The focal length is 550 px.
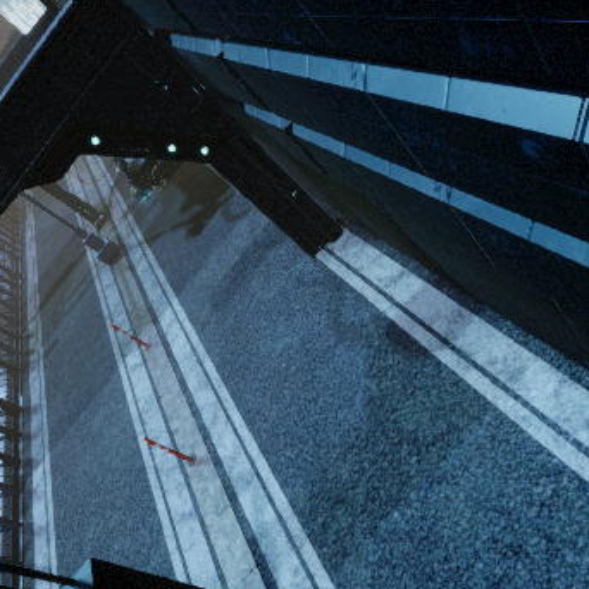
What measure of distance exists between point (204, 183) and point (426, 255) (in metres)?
10.2

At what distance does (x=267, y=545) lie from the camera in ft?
23.1

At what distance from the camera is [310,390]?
8213 millimetres

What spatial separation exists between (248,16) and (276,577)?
608 centimetres

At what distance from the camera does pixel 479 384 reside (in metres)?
6.23

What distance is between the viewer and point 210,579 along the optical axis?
7411mm

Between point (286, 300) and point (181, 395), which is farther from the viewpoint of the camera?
point (181, 395)

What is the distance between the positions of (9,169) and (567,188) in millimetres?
7426

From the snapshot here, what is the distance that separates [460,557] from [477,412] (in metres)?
1.62

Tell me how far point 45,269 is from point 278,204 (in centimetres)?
1699

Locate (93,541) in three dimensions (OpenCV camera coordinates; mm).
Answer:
(-3765, 4674, 10000)

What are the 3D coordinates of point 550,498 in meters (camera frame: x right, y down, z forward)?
(2.47, 1.97, 4.93)

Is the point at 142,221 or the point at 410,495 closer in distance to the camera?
the point at 410,495

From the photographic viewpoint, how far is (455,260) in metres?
6.00

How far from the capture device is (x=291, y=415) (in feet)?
26.8

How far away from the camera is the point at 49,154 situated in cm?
805

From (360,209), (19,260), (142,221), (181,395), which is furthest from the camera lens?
(19,260)

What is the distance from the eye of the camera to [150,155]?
8.55 metres

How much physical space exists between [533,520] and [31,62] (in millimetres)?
7773

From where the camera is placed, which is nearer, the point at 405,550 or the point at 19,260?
the point at 405,550

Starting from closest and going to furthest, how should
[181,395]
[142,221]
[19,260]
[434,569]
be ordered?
[434,569]
[181,395]
[142,221]
[19,260]

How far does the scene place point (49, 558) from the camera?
10.8 m

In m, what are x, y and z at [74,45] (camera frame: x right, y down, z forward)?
(-2.68, -2.99, 7.61)
